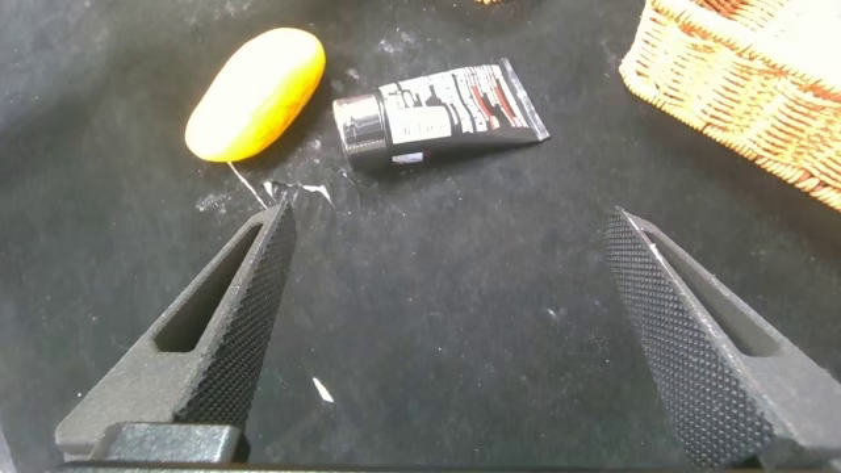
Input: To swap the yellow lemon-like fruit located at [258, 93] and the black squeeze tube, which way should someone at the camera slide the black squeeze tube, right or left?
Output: left
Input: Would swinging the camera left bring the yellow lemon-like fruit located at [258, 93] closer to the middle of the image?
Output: yes
